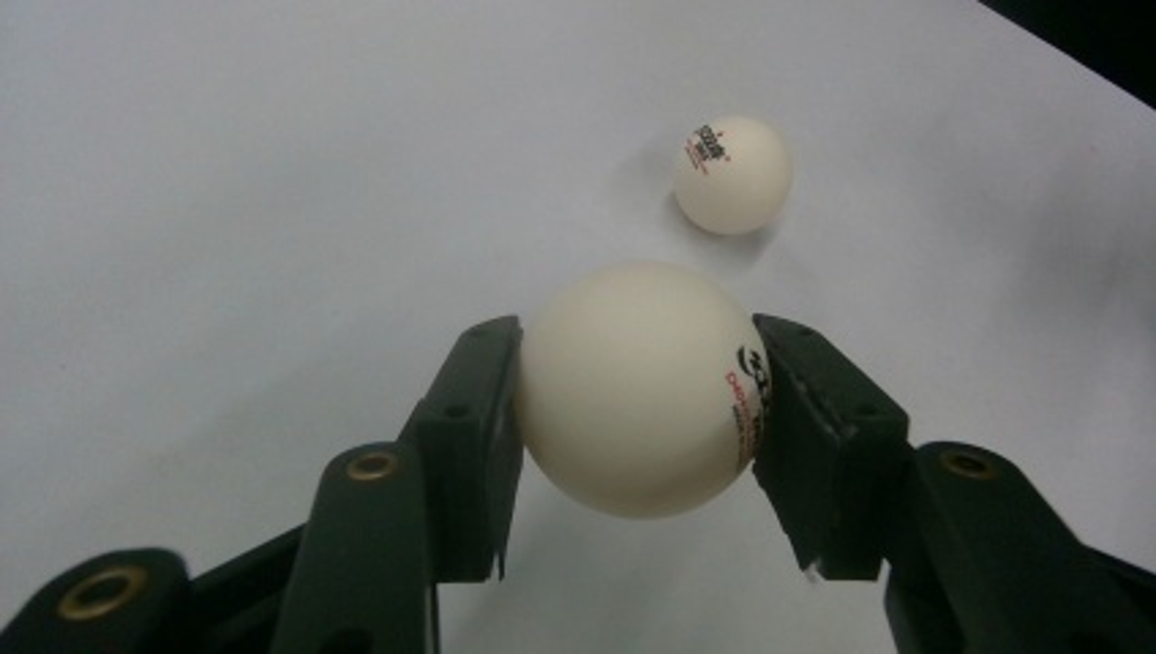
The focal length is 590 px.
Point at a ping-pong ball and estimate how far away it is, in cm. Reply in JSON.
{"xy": [732, 170], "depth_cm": 18.7}
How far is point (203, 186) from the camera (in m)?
0.175
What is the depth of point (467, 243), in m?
0.189
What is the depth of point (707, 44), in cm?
27.7
